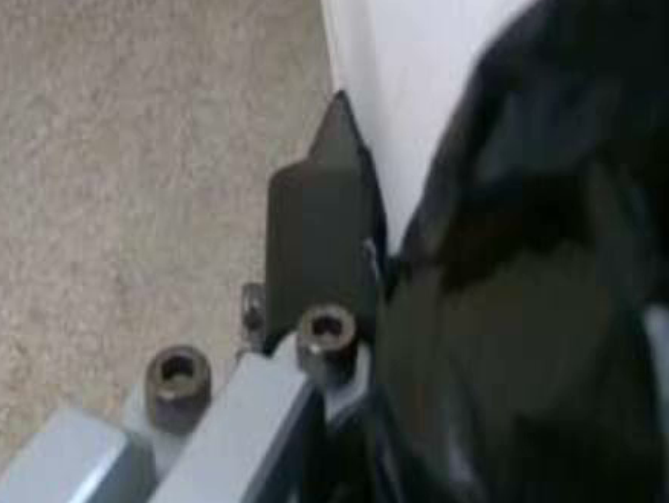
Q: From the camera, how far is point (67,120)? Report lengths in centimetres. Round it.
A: approx. 29 cm
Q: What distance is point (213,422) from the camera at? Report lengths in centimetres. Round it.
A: approx. 8 cm
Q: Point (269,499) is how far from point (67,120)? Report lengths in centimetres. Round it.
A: approx. 24 cm
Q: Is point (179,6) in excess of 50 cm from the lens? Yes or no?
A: no
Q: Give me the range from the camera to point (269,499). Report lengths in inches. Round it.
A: approx. 3 in
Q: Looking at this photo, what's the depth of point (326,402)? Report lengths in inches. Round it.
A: approx. 4 in
